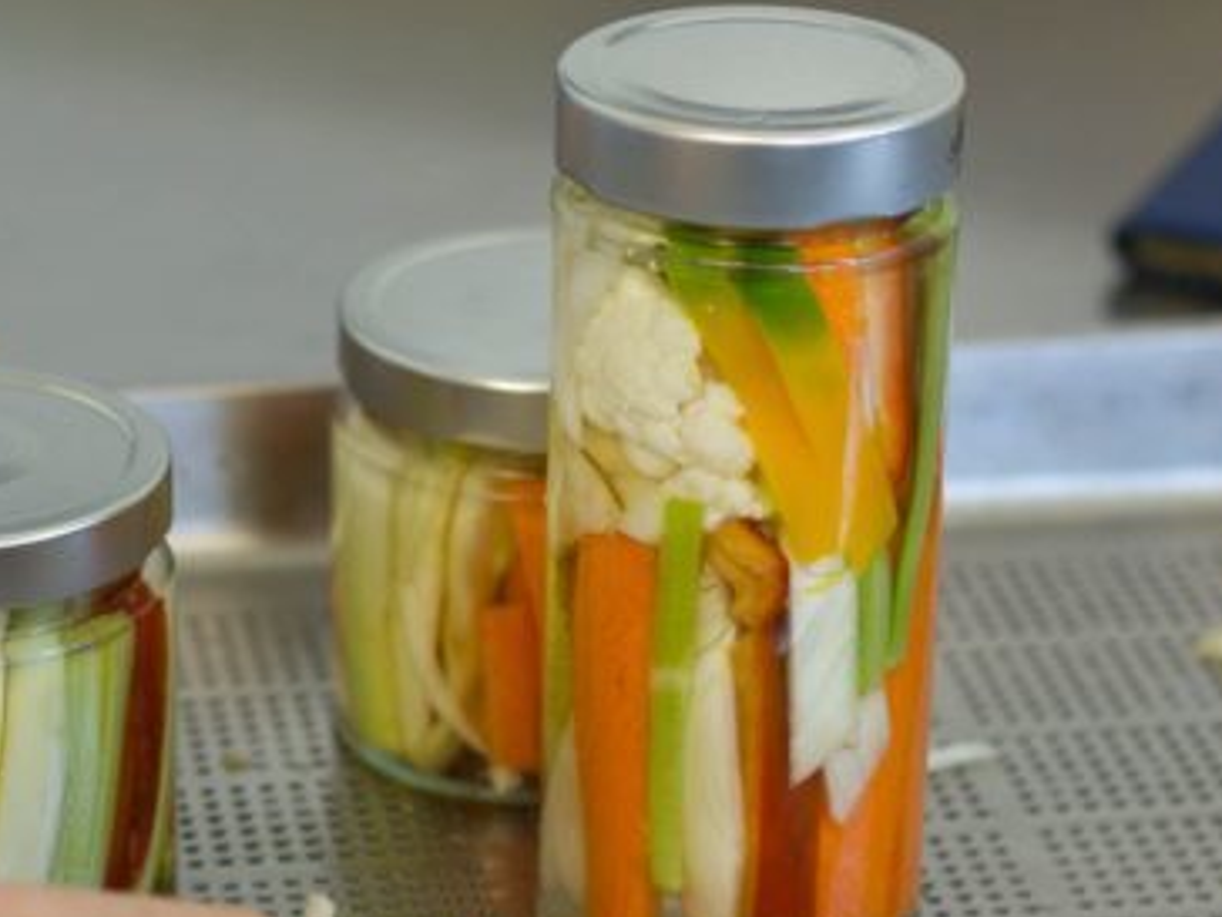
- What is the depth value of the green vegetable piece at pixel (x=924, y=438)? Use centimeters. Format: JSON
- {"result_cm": 88.7}
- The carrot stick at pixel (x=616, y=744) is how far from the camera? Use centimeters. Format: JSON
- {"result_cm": 90.6}
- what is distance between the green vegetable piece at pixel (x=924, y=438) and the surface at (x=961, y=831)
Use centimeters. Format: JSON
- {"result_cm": 14.1}
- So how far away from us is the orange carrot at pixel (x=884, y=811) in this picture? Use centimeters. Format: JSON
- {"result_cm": 91.5}
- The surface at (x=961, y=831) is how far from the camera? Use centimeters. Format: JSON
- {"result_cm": 100.4}
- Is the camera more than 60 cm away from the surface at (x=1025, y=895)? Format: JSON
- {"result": true}
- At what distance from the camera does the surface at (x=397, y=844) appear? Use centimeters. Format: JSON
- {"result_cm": 100.1}
